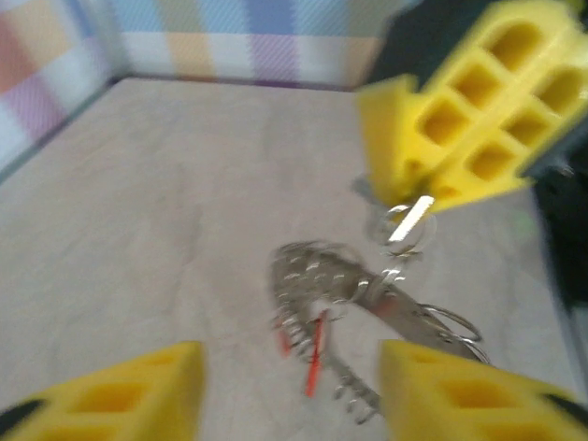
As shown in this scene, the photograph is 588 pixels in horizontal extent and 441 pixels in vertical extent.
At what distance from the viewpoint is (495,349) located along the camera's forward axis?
320mm

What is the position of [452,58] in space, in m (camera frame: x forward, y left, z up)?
(0.090, -0.039, 0.040)

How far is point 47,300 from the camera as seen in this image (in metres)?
0.381

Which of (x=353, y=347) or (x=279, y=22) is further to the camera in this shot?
(x=279, y=22)

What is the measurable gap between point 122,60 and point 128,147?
11.78 inches

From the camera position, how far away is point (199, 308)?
0.365m

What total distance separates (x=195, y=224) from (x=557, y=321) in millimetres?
385

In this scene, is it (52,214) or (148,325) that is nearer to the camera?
(148,325)

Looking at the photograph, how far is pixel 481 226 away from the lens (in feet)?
1.362

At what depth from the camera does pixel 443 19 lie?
9.1 centimetres

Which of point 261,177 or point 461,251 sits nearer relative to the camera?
point 461,251

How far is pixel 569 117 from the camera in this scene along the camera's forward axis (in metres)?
0.098

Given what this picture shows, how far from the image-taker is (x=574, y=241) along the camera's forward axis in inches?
14.91

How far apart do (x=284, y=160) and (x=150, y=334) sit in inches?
11.31

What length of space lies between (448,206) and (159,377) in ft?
0.298

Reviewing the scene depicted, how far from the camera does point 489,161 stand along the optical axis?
0.110 meters

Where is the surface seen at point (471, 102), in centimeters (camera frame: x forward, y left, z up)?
(9.9, -4.8, 3.2)
